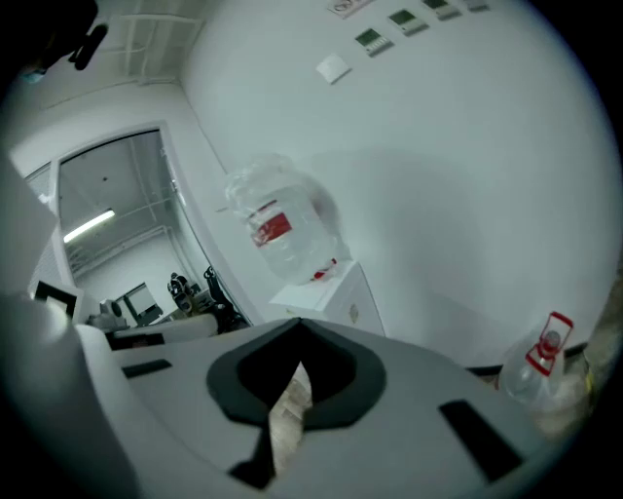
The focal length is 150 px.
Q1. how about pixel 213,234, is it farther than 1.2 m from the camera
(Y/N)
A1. N

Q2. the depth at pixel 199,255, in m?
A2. 2.472 m

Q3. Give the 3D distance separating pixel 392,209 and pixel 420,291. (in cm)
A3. 30.4 cm

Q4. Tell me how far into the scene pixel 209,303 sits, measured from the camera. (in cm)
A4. 236.8 cm

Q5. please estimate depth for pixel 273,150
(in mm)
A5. 521 mm

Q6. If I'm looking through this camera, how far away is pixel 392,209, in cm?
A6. 38.2 cm

